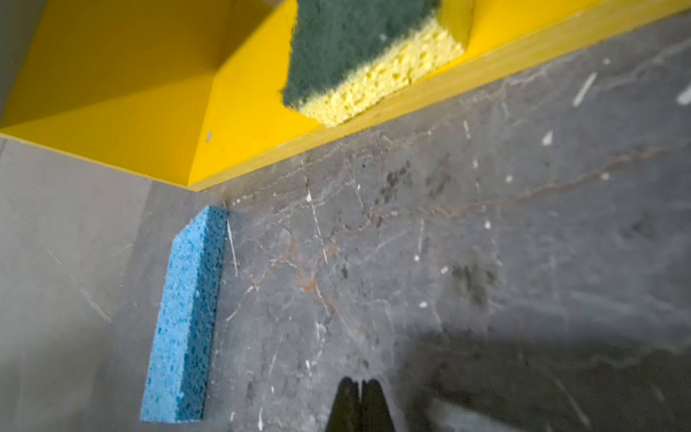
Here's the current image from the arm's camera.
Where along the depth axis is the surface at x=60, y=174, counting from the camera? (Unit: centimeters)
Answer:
54.8
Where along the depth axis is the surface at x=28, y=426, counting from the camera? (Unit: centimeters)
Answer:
53.9
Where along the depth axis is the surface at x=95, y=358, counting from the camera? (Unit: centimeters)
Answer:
58.3
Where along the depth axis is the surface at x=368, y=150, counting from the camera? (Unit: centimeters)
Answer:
14.0
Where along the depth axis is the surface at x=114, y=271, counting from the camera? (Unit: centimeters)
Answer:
59.5
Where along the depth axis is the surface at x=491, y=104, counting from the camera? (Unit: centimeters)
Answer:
10.0
